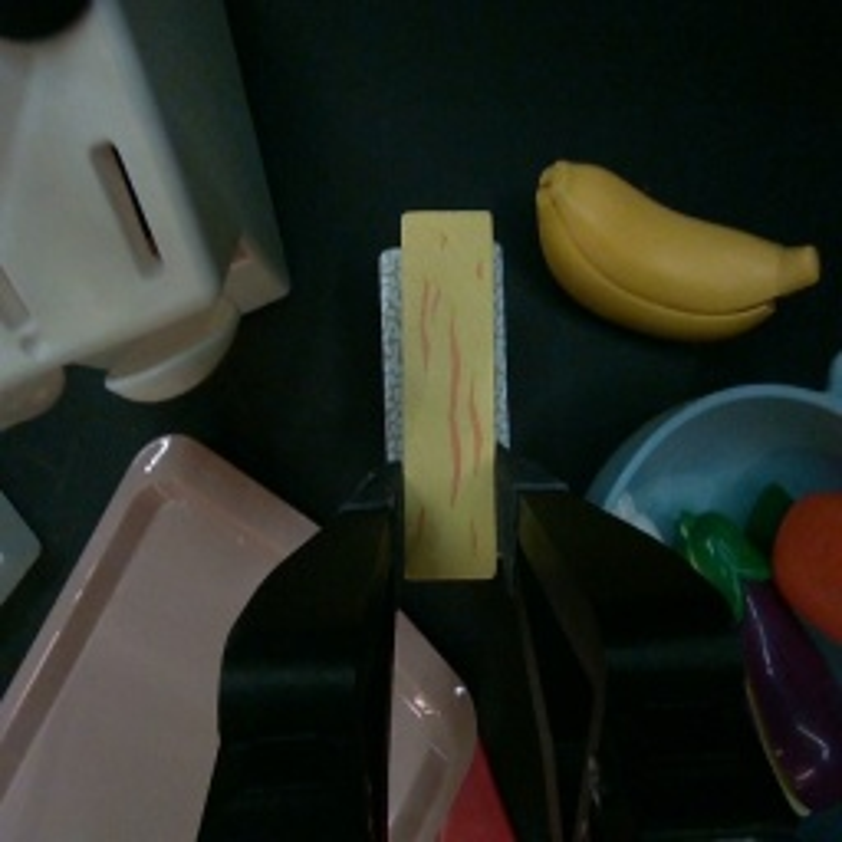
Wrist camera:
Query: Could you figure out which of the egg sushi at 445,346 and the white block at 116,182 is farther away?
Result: The egg sushi.
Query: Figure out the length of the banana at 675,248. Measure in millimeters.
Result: 83 mm.
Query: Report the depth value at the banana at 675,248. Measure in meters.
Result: 0.167 m.
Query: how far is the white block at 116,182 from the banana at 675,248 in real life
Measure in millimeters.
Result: 157 mm.
